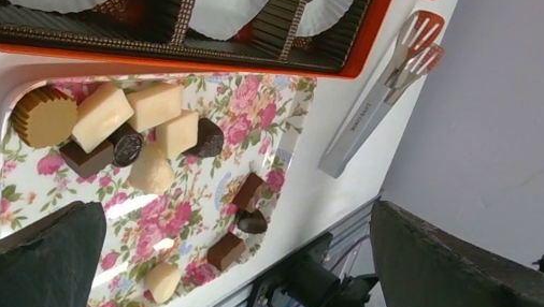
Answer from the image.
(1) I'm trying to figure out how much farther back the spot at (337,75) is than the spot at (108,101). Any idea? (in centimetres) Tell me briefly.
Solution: Looks like 12.3 cm.
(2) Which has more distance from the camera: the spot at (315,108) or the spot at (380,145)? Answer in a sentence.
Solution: The spot at (380,145), it's more distant.
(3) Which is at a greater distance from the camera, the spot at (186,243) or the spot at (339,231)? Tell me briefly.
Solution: the spot at (339,231)
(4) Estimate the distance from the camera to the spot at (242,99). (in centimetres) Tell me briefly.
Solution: Around 38.0 cm.
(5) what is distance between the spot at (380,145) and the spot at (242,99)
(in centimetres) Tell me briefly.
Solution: Looks like 42.2 cm.
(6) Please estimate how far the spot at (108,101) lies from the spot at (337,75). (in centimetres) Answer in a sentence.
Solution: My estimate is 18.9 cm.
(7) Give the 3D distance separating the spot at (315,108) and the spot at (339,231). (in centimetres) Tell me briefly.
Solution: Best guess: 34.3 cm.
